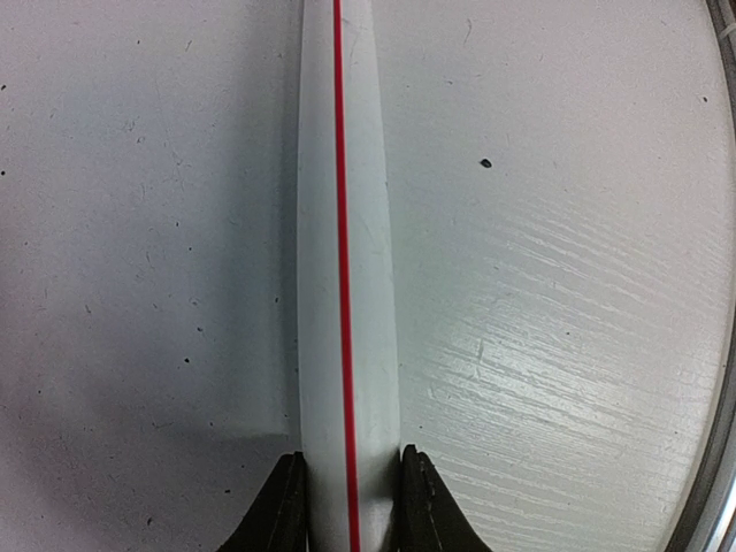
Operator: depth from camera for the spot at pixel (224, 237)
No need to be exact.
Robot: 12 cm
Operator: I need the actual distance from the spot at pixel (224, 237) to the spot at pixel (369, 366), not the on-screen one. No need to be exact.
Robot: 6 cm
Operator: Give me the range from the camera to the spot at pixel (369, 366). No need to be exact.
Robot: 10 cm
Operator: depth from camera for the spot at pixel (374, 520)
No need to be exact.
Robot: 8 cm
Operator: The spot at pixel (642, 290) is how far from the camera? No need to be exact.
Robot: 11 cm
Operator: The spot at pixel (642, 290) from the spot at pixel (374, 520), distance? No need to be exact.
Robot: 11 cm
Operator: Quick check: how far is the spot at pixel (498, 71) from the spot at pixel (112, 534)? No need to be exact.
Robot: 22 cm
